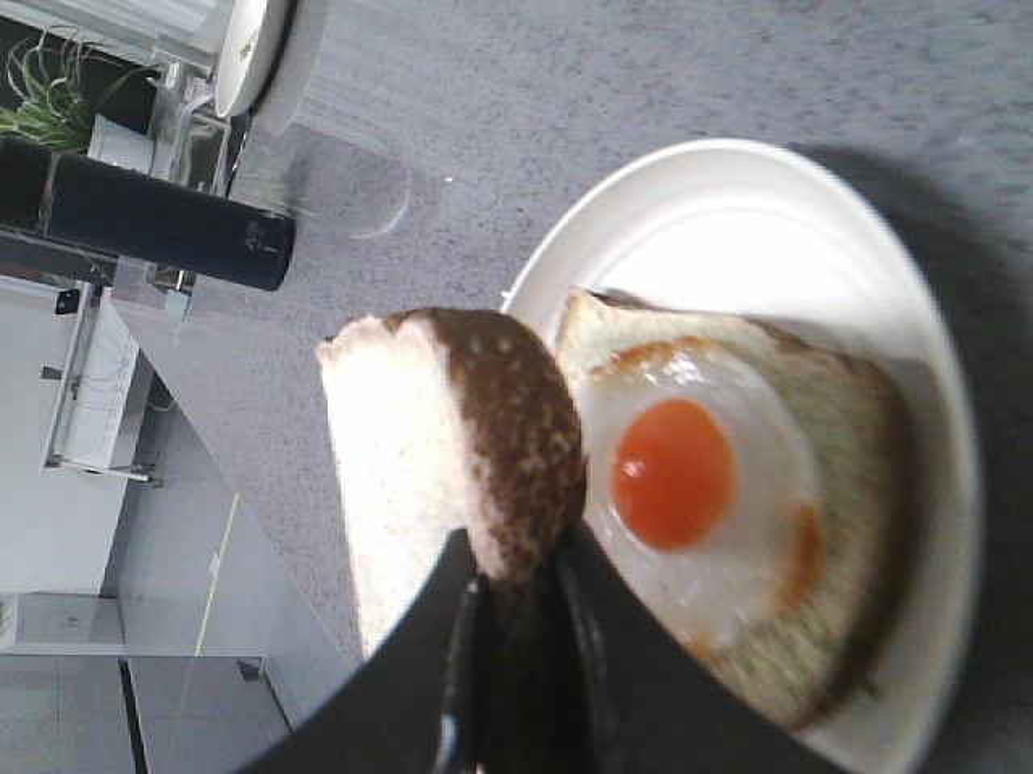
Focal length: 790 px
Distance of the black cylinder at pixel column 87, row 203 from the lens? 61.6 cm
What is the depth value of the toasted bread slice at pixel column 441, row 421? 11.3 cm
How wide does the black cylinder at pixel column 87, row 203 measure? 6.5 cm
